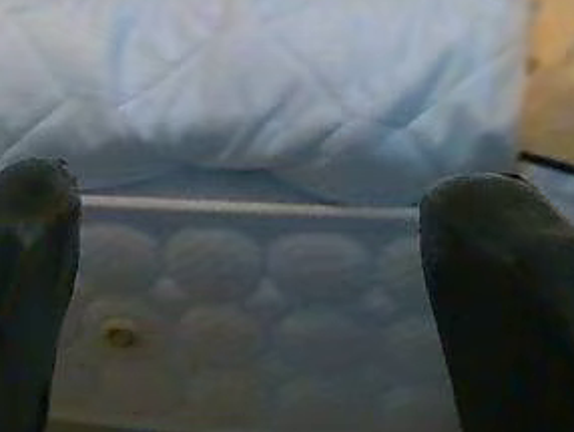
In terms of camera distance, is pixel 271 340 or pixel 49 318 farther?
pixel 271 340

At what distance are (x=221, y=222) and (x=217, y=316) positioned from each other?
0.082 metres

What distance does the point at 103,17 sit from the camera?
21.91 inches

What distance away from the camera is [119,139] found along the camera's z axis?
0.508 meters

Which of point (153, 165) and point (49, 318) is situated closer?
point (49, 318)

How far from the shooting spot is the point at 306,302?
1.837 feet

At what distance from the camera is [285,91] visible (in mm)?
510

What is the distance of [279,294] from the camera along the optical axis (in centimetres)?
55.9

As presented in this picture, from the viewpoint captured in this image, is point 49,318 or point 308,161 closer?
point 49,318

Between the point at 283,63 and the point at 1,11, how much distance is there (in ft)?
0.702

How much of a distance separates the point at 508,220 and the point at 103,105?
450 millimetres

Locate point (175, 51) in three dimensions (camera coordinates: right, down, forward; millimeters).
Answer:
(-74, -108, 527)

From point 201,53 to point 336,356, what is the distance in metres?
0.230

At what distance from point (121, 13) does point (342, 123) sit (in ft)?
0.590

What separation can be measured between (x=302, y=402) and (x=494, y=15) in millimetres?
306

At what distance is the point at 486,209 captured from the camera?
0.094m

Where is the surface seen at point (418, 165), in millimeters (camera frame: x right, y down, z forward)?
(79, -31, 510)

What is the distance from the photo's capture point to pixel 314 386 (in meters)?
0.608

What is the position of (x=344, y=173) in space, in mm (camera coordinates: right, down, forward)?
(34, -26, 510)

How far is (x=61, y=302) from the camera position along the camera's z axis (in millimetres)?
92

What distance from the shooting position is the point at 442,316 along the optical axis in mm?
101
